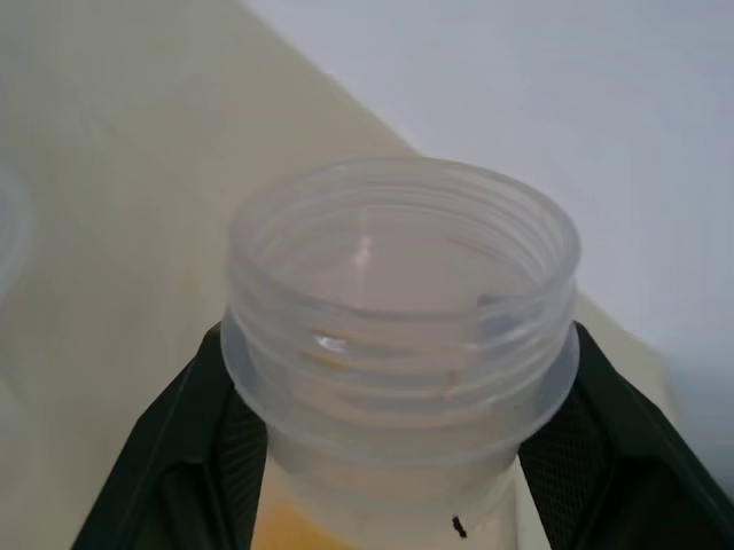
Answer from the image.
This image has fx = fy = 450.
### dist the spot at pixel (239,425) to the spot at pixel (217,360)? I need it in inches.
The real-world distance between the spot at pixel (239,425) and the spot at pixel (217,360) is approximately 0.4in.

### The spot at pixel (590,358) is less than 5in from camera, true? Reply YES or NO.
YES.

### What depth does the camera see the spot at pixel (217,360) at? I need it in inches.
Relative to the camera, the spot at pixel (217,360) sits at a depth of 2.7in.

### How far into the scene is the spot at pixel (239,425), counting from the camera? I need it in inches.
The distance between the lens and the spot at pixel (239,425) is 2.5in.

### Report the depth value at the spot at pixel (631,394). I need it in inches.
The spot at pixel (631,394) appears at a camera distance of 2.6in.

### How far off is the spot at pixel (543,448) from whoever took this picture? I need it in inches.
The distance between the camera and the spot at pixel (543,448) comes out to 2.8in.

